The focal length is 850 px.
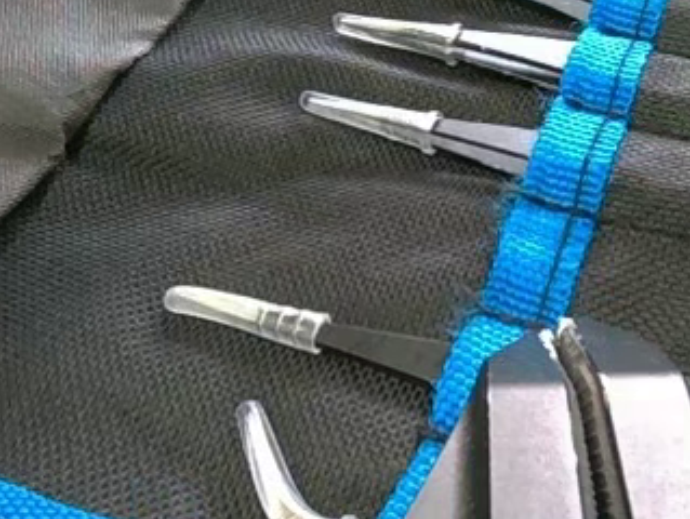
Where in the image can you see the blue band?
[591,137]

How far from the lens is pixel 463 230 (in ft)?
0.417

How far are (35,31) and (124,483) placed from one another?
0.091 m

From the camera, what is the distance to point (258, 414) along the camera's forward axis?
0.368 feet

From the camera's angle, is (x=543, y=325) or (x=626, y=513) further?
(x=543, y=325)

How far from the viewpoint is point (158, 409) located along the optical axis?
0.118 meters

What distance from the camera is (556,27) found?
0.148 m

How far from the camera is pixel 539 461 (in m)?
0.065

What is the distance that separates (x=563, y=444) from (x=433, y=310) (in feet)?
0.174

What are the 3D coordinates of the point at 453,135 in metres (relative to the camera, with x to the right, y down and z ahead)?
(0.017, -0.020, 0.136)

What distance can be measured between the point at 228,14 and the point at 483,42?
0.166ft

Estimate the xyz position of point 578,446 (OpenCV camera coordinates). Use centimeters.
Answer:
(1.9, 1.5, 6.7)

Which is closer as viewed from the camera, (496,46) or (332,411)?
(332,411)

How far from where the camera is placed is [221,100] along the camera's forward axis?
15.1 cm

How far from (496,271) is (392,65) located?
50mm

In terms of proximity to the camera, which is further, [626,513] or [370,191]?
[370,191]

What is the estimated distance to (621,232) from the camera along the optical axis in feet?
0.385

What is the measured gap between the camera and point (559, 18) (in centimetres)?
14.9
